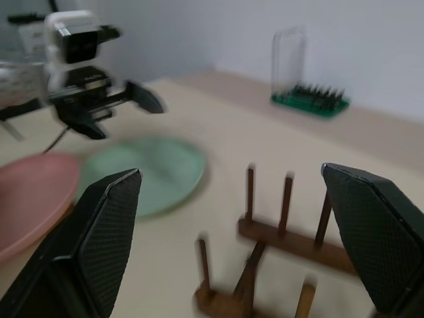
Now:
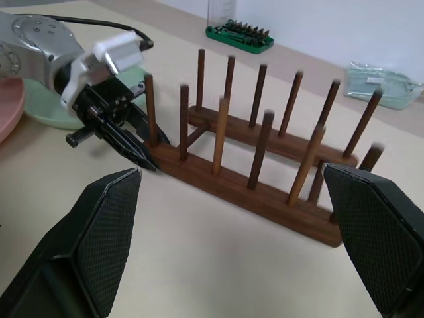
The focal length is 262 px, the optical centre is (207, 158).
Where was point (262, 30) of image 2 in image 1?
[335, 90]
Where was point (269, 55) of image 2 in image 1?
[344, 120]
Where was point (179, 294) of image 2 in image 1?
out of view
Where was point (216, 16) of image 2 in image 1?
[281, 80]
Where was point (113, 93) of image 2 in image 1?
moved
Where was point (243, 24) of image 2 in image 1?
[313, 88]
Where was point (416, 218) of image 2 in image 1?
on the gripper
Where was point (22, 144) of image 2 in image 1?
hidden
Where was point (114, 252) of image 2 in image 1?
on the gripper
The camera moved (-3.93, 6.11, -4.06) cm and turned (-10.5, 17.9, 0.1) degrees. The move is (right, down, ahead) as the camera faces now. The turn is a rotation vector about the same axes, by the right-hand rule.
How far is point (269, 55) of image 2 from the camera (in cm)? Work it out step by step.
Same point in image 1: (344, 120)
Lens distortion: small
Without the rotation = (344, 120) rotated by (10.5, -17.9, -0.1) degrees = (255, 75)
Shift in y = 75 − 55 = 20 px
Pixels from centre = 75 − 158 = -83 px
Depth = (focal length × move down − pixels from centre × move ahead) ÷ shift = (262 × 6.11 − (-83) × (-4.06)) ÷ 20 = (1600.82 − 336.98) ÷ 20 = 1263.84 ÷ 20 = 63.2 cm
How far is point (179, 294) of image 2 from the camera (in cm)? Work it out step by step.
Same point in image 1: out of view, so can't triangulate
Depth ≈ 20.6 cm
